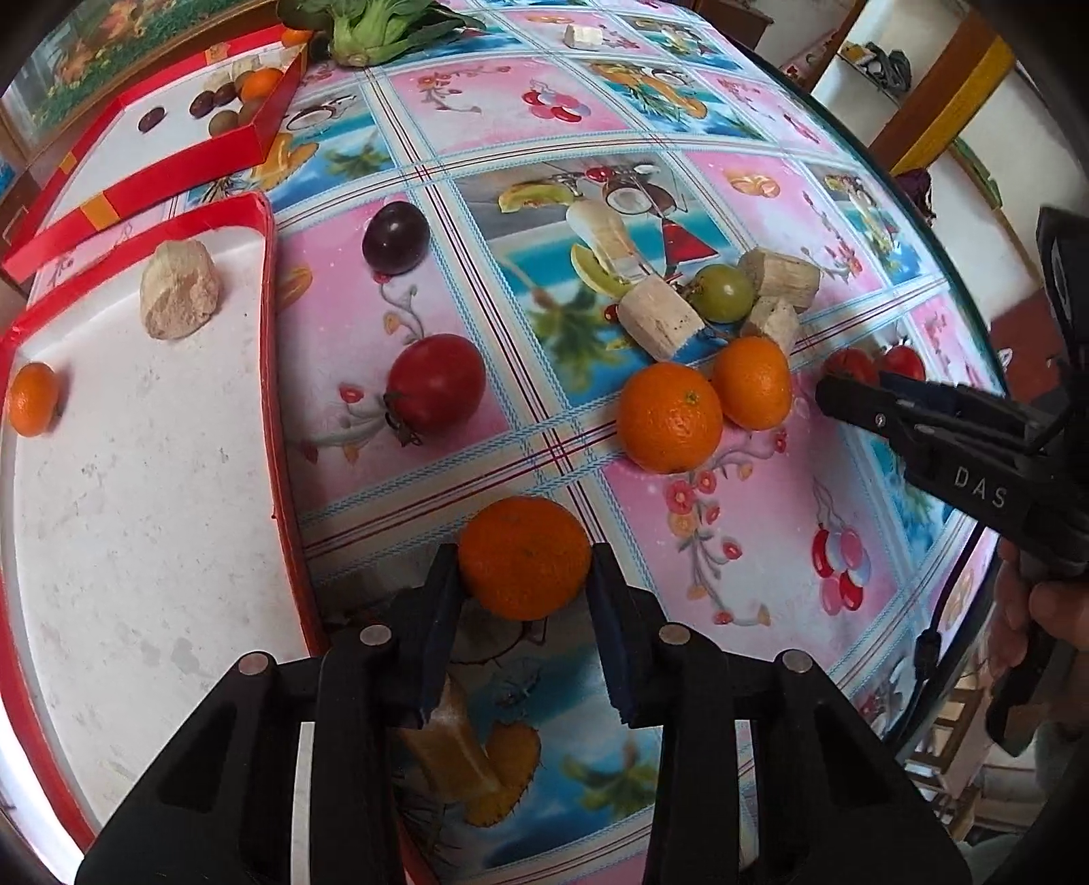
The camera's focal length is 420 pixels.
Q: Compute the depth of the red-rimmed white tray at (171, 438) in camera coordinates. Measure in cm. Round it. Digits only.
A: 12
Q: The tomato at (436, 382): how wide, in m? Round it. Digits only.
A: 0.03
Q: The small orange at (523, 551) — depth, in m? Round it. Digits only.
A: 0.10
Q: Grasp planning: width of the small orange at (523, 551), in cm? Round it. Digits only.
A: 3
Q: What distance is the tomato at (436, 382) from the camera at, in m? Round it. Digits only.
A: 0.12
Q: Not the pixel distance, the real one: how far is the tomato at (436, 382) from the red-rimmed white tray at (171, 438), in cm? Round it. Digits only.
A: 11
